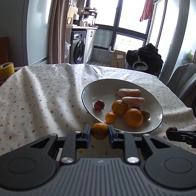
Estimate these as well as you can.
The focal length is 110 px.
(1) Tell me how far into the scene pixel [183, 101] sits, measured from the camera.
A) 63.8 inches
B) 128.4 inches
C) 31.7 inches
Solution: C) 31.7 inches
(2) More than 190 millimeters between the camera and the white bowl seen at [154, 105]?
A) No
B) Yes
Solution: B) Yes
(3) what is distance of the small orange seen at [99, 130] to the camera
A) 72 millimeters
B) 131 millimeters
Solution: B) 131 millimeters
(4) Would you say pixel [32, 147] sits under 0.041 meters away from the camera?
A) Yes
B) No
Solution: B) No
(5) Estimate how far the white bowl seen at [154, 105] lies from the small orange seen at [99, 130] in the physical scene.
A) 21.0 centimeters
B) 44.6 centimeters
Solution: A) 21.0 centimeters
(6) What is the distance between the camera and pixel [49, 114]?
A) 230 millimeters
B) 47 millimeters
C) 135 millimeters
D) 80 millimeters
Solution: A) 230 millimeters
